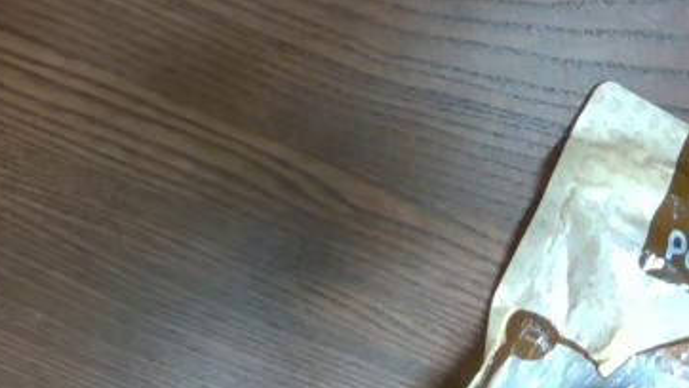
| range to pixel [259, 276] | 28 centimeters. |
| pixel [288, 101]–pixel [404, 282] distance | 9 centimeters. |
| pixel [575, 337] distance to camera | 25 centimeters. |
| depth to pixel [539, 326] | 26 centimeters. |
